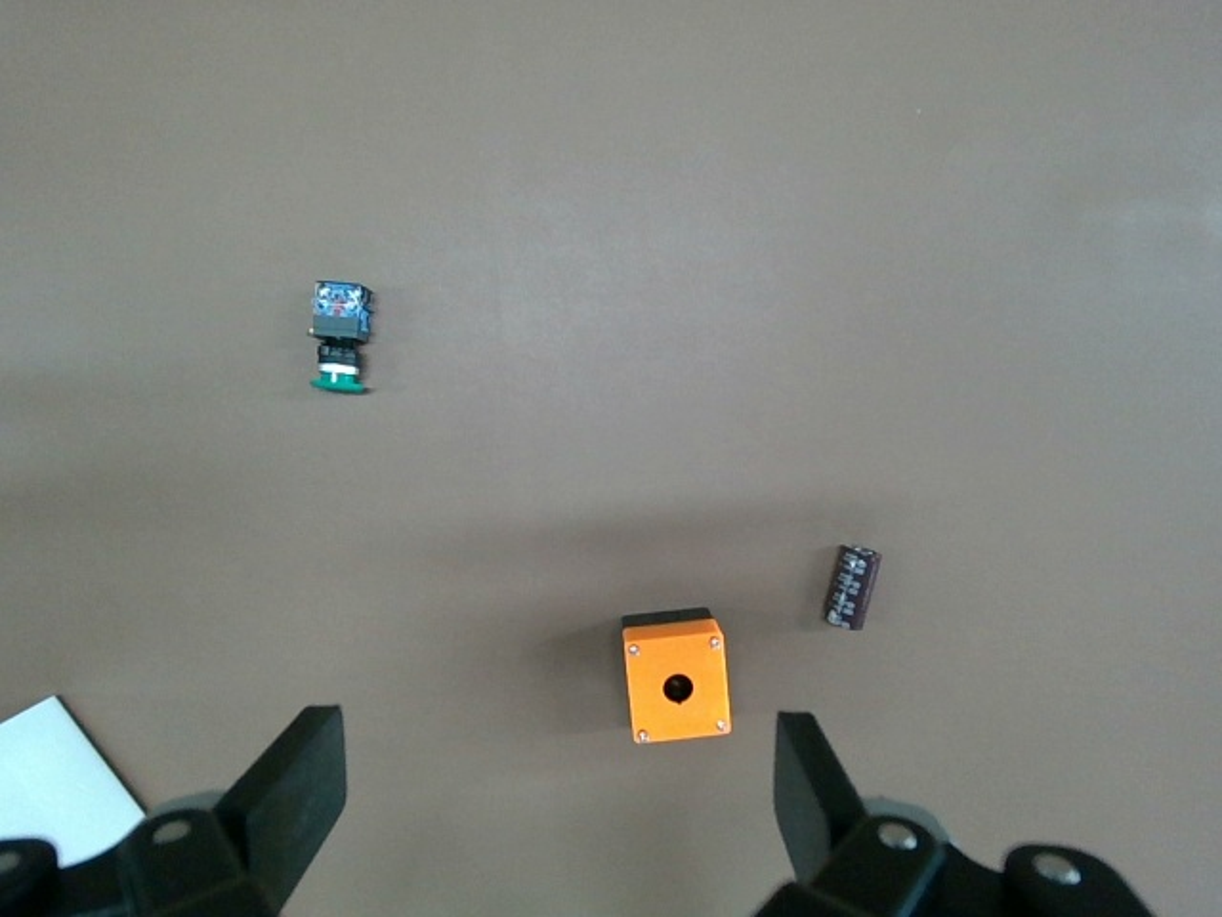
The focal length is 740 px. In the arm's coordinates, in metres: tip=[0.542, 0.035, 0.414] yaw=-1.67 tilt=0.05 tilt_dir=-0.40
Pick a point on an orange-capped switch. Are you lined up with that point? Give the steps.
Orange-capped switch: at (673, 648)
Going straight down, the gripper lands at: (590, 499)
Error right in the picture ≈ 0.058 m
Error up in the picture ≈ -0.102 m
Picture right, in the arm's axes = (cos(yaw), sin(yaw)) = (cos(-1.67), sin(-1.67)) = (-0.099, -0.995)
Picture up, in the arm's axes = (-sin(yaw), cos(yaw)) = (0.995, -0.099)
Move = error right × picture right + error up × picture up = 0.058 × (-0.099, -0.995) + (-0.102) × (0.995, -0.099) = (-0.107, -0.048) m
Goal = tip + move = (0.542, 0.035) + (-0.107, -0.048) = (0.435, -0.013) m
Length of the move = √((-0.107)² + (-0.048)²) = 0.117 m
Lined up (within 0.02 m)? 0.117 ≥ 0.02, so no
